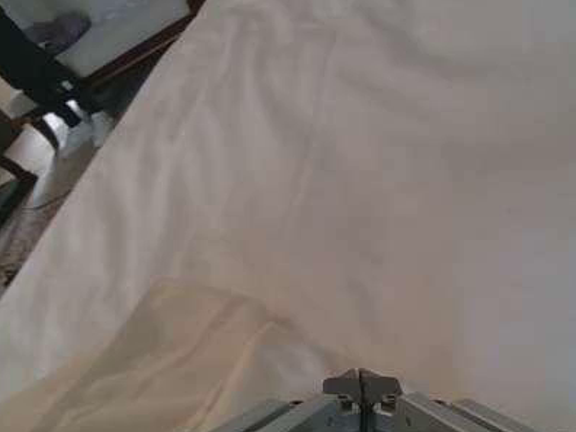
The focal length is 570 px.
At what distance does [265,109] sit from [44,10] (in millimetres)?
3921

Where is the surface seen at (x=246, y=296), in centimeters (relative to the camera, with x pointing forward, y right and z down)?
(38.8, -2.8, 5.5)

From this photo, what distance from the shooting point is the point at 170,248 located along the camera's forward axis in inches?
20.09

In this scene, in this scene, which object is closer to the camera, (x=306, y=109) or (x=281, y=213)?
(x=281, y=213)

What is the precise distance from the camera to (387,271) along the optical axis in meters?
0.335

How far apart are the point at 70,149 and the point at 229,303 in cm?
355.3

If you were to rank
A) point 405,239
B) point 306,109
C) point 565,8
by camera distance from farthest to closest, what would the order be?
point 306,109
point 565,8
point 405,239

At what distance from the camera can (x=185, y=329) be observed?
0.336 metres

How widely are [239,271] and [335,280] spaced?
0.093 m

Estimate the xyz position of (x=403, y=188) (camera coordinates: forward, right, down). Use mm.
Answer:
(387, 79, -19)

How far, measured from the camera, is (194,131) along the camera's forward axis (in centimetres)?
65.5

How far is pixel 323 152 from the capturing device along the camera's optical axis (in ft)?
1.560

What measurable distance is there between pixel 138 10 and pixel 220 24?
96.12 inches

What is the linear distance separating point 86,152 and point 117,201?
2.868 metres

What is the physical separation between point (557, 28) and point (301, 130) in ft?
0.728

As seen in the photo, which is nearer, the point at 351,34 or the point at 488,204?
the point at 488,204

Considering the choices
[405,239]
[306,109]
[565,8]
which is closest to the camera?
[405,239]

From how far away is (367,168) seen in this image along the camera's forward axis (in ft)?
1.403

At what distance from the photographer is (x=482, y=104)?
0.403 m

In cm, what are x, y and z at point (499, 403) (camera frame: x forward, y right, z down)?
(24.4, 9.5, 8.4)

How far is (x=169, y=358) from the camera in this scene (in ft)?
1.040

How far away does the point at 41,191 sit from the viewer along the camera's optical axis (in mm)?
3351

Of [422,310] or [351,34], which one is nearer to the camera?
[422,310]
